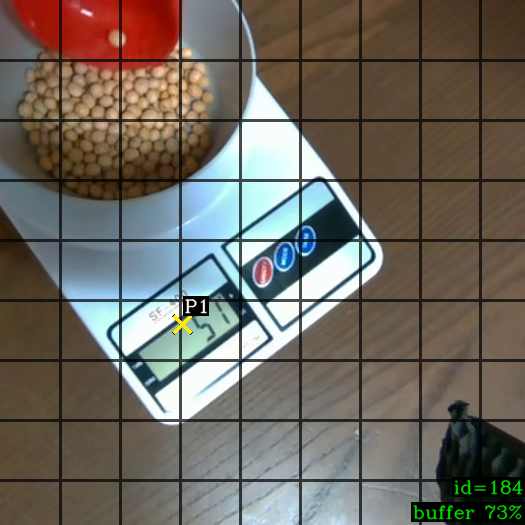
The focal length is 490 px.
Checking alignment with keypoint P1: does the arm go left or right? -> left
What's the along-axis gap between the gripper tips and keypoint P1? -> ~141 mm
